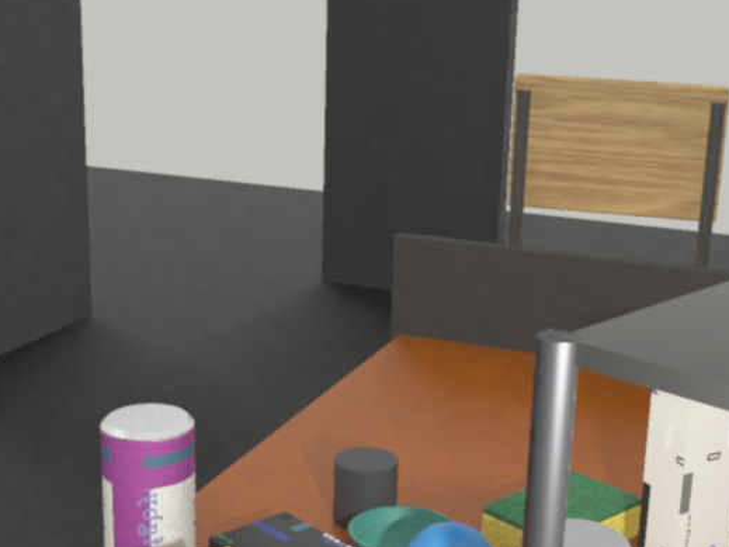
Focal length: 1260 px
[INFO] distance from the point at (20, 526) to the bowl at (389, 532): 63 inches
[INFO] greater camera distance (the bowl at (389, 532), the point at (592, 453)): The point at (592, 453)
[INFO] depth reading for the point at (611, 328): 18 inches
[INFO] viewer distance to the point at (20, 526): 95 inches
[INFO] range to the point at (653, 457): 35 inches
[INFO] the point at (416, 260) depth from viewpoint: 60 inches
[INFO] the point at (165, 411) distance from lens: 37 inches
